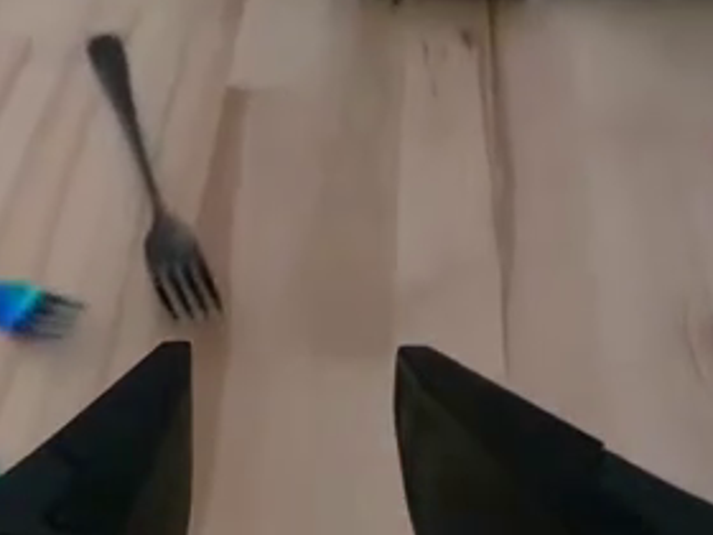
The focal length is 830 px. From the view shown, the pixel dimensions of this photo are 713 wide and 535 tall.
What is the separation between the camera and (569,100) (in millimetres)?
447

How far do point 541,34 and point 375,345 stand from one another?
226mm

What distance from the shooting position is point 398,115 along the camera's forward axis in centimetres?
42.9

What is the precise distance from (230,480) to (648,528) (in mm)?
261

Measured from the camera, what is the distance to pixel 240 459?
315 millimetres

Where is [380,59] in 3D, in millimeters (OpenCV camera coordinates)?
(12, -113, 451)

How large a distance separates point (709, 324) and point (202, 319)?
0.216 m

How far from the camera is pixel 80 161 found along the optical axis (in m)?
0.389

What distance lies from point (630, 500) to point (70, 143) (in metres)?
0.372

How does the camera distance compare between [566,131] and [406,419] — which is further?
[566,131]

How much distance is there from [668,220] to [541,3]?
159 mm

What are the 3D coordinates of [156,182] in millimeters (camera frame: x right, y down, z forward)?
(-97, -41, 387)

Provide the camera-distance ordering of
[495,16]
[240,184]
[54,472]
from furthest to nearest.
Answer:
[495,16]
[240,184]
[54,472]

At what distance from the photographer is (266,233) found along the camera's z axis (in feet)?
1.237

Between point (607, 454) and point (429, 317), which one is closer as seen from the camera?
point (607, 454)

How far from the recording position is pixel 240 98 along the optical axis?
1.393ft

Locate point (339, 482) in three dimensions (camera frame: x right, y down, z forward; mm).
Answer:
(-7, 81, 315)

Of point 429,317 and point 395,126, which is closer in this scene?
point 429,317

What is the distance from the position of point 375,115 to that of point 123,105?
5.11 inches

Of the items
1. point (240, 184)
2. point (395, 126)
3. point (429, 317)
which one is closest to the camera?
point (429, 317)

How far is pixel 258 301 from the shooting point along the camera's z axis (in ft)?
1.167

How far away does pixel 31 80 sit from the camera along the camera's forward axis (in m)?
0.417

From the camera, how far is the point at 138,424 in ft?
0.253
